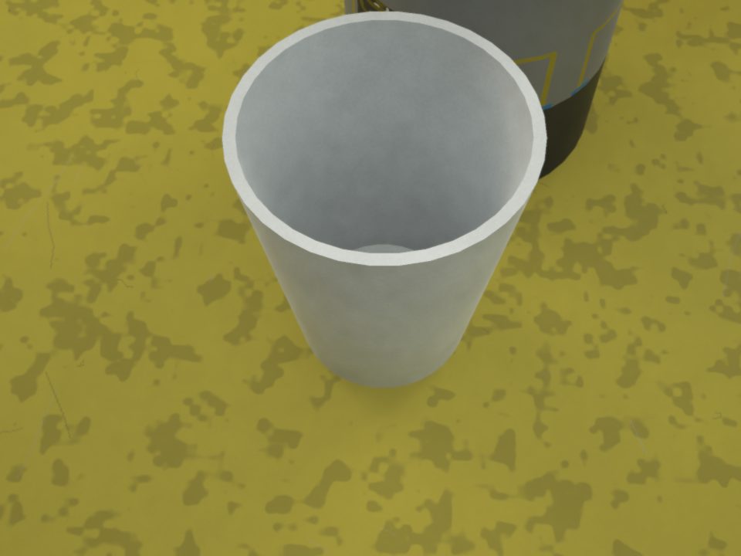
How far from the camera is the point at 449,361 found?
0.277 metres

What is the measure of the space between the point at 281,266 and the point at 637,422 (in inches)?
4.85

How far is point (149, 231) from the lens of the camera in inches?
11.92

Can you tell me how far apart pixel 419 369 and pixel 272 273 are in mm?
63

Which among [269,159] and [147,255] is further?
[147,255]

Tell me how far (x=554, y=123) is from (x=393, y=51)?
7.7cm

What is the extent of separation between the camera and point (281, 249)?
0.200 metres

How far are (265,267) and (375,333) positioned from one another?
3.09 inches

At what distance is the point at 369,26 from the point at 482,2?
0.105 feet

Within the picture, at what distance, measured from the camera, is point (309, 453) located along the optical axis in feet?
0.863

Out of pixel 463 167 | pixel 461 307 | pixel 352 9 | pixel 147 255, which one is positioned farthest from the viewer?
pixel 147 255

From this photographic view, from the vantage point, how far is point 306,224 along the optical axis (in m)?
0.266

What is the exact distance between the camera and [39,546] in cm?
25.0

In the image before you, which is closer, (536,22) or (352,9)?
(536,22)

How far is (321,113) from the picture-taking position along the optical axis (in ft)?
0.794

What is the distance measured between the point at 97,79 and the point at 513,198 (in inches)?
8.00

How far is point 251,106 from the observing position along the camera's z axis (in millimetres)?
216

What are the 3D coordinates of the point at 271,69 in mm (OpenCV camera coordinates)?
(-24, -51, 219)

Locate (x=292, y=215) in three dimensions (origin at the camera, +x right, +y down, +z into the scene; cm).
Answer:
(-2.2, -1.8, 25.6)

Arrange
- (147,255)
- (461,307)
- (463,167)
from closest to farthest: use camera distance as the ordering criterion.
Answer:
(461,307) < (463,167) < (147,255)

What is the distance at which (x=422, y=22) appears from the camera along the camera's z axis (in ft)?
0.732

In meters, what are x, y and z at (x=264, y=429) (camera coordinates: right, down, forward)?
(-0.032, 0.045, 0.267)
